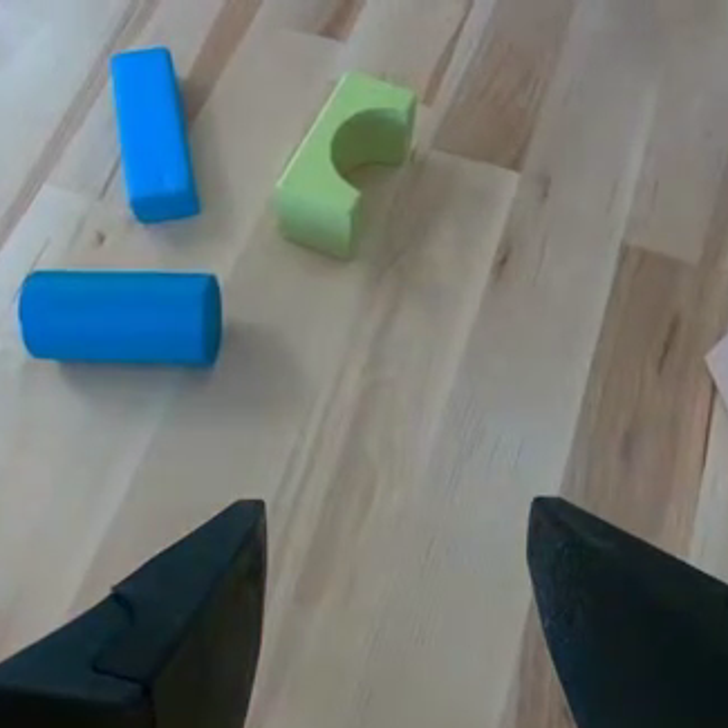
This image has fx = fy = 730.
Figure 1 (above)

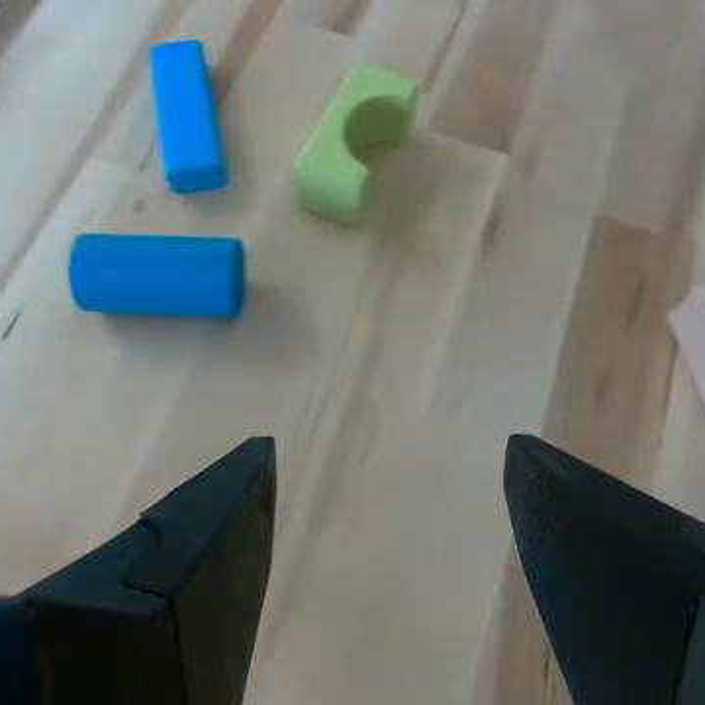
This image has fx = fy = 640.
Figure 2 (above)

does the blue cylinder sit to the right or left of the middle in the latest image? left
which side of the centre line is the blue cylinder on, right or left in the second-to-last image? left
